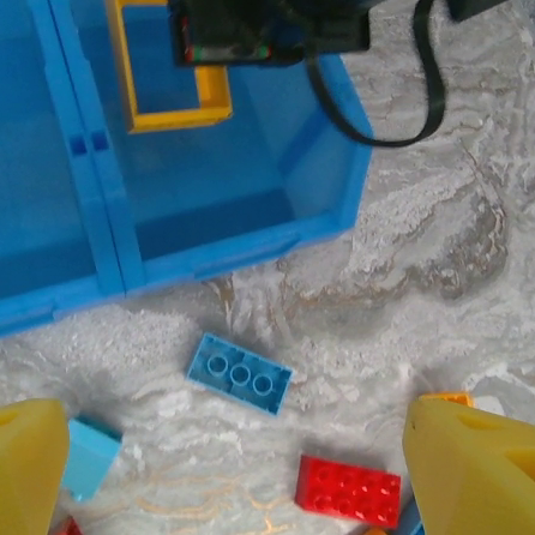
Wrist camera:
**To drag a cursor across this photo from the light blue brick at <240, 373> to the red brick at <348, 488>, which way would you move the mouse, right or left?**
right

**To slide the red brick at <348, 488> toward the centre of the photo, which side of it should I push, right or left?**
right

